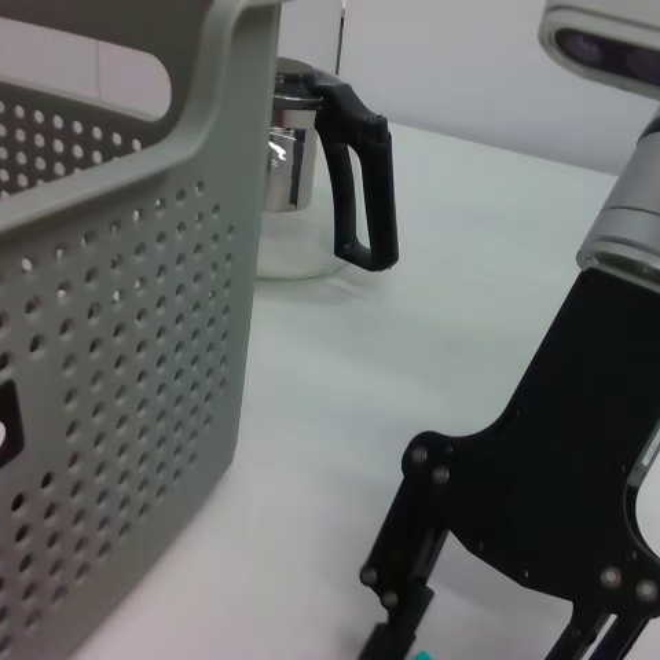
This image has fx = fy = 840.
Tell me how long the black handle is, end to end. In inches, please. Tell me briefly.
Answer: End to end, the black handle spans about 4.3 in.
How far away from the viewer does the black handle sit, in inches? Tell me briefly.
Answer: Along the camera's viewing axis, the black handle is 18.5 in out.
